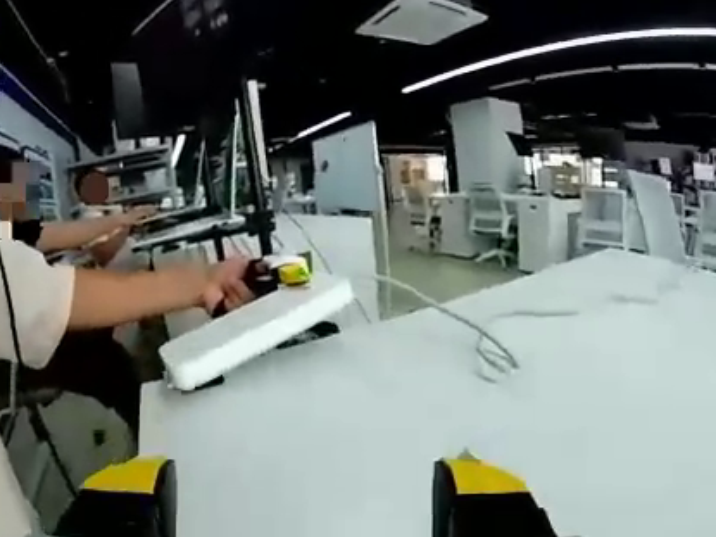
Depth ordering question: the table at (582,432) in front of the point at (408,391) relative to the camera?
yes
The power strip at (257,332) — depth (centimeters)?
about 32.9 centimeters
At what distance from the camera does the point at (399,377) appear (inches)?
about 13.8 inches
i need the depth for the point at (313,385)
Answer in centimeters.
about 34.3 centimeters
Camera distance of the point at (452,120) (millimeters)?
about 5905 millimeters
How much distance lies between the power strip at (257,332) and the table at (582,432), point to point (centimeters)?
about 30.4 centimeters
